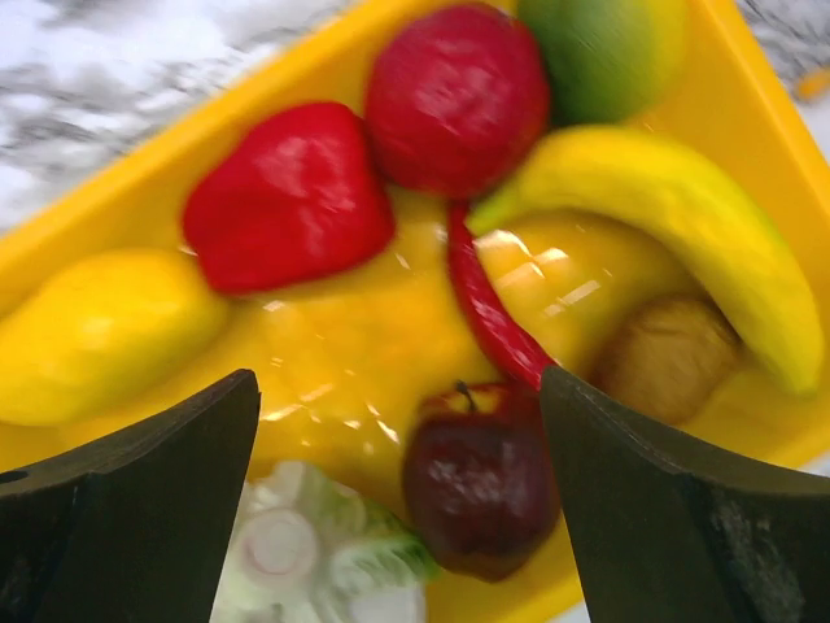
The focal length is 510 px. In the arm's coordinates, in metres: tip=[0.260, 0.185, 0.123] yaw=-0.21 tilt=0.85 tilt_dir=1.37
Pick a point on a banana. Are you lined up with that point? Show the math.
Banana: pixel (663, 221)
Spot straight below the gripper: (411, 349)
Error right in the picture ≈ 0.098 m
Error up in the picture ≈ 0.053 m
Picture right, in the arm's axes = (cos(yaw), sin(yaw)) = (cos(-0.21), sin(-0.21)) = (0.978, -0.208)
Picture up, in the arm's axes = (-sin(yaw), cos(yaw)) = (0.208, 0.978)
Move = error right × picture right + error up × picture up = 0.098 × (0.978, -0.208) + 0.053 × (0.208, 0.978) = (0.107, 0.031) m
Target = tip + move = (0.260, 0.185) + (0.107, 0.031) = (0.367, 0.216) m
Length of the move = √(0.107² + 0.031²) = 0.111 m
Lined up (within 0.02 m)? 0.111 ≥ 0.02, so no
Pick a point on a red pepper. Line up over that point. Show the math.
Red pepper: pixel (288, 195)
Spot straight below the gripper: (411, 349)
Error right in the picture ≈ -0.042 m
Error up in the picture ≈ 0.065 m
Picture right, in the arm's axes = (cos(yaw), sin(yaw)) = (cos(-0.21), sin(-0.21)) = (0.978, -0.208)
Picture up, in the arm's axes = (-sin(yaw), cos(yaw)) = (0.208, 0.978)
Move = error right × picture right + error up × picture up = -0.042 × (0.978, -0.208) + 0.065 × (0.208, 0.978) = (-0.028, 0.072) m
Target = tip + move = (0.260, 0.185) + (-0.028, 0.072) = (0.232, 0.257) m
Length of the move = √((-0.028)² + 0.072²) = 0.077 m
Already lined up (within 0.02 m)? 0.077 ≥ 0.02, so no
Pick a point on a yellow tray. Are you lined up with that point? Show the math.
Yellow tray: pixel (741, 92)
Spot straight below the gripper: (411, 349)
Error right in the picture ≈ 0.132 m
Error up in the picture ≈ 0.103 m
Picture right, in the arm's axes = (cos(yaw), sin(yaw)) = (cos(-0.21), sin(-0.21)) = (0.978, -0.208)
Picture up, in the arm's axes = (-sin(yaw), cos(yaw)) = (0.208, 0.978)
Move = error right × picture right + error up × picture up = 0.132 × (0.978, -0.208) + 0.103 × (0.208, 0.978) = (0.151, 0.073) m
Target = tip + move = (0.260, 0.185) + (0.151, 0.073) = (0.411, 0.258) m
Length of the move = √(0.151² + 0.073²) = 0.168 m
Lined up (within 0.02 m)? 0.168 ≥ 0.02, so no
